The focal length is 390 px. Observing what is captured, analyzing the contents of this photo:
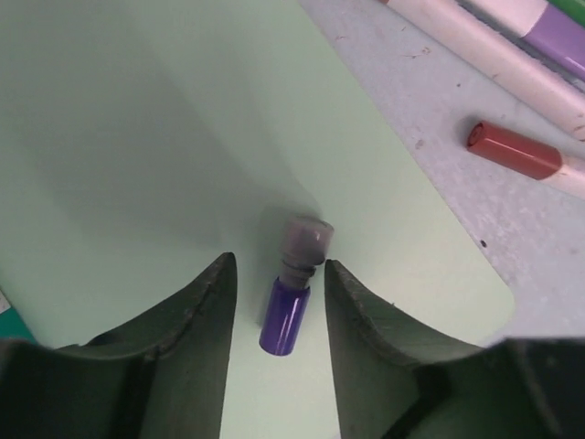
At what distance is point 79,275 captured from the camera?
0.16 meters

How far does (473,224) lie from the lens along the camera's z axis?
0.16 metres

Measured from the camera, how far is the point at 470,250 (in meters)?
0.16

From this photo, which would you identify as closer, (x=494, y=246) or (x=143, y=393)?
(x=143, y=393)

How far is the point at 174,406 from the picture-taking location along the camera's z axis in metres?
0.06

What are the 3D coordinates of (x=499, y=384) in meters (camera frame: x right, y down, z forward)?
(0.018, 0.014, 0.035)

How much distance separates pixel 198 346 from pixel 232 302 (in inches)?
1.97

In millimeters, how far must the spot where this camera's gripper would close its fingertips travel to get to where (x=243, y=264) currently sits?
18

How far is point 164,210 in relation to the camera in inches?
6.07

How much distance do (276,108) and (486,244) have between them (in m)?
0.10

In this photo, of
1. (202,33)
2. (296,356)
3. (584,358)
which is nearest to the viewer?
(584,358)

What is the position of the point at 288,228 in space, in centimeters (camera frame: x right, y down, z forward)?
(-0.2, 0.3, 14.7)

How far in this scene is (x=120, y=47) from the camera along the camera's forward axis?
5.52 inches

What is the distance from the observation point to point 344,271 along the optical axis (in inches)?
5.01

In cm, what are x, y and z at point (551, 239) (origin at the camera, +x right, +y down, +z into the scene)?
(10.2, 0.8, 15.7)

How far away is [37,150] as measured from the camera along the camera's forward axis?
149 mm

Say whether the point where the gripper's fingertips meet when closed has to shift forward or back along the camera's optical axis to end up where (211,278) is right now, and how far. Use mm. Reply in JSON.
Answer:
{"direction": "back", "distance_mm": 32}

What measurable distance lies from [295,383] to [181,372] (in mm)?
115

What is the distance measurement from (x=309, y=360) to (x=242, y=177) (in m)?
0.08

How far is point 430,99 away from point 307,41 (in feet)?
0.16

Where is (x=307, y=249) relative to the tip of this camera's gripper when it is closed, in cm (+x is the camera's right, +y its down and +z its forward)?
(1.1, -0.7, -0.6)

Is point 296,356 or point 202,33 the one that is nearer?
point 202,33

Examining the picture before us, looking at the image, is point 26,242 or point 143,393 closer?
point 143,393

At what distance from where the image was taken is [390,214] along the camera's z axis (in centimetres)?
15.4

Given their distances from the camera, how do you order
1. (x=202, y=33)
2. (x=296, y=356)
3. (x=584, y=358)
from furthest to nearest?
(x=296, y=356)
(x=202, y=33)
(x=584, y=358)

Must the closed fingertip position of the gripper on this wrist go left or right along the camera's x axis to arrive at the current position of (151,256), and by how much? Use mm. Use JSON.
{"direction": "left", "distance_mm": 52}
